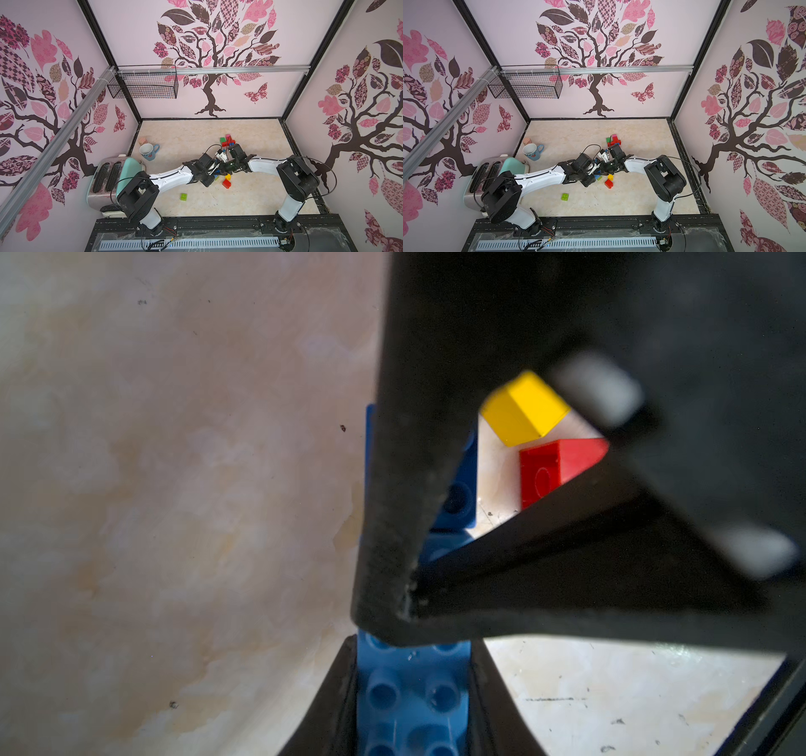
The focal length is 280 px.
3D dist the surface at (115, 729) to the blue lego brick at pixel (412, 693):
15 cm
3D dist the surface at (546, 695) to the surface at (254, 376):
20 cm
3D dist the surface at (180, 282) to the surface at (70, 266):
4 cm
